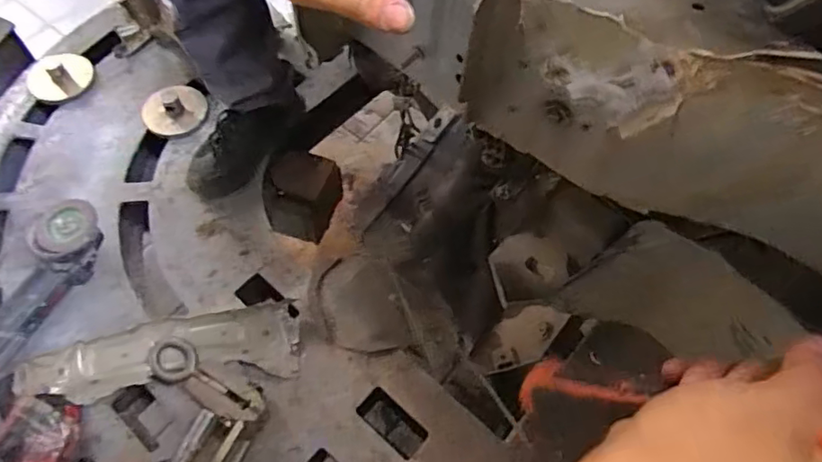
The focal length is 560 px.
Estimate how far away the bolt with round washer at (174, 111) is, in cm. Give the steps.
Opposite edges: (140, 111), (208, 111)
Actual span ≈ 13.3 cm
Apparent span = 208 − 140 = 68 px
Distance from the camera = focal length × actual span ÷ apparent span = 560 × 13.3 ÷ 68 = 109.5 cm
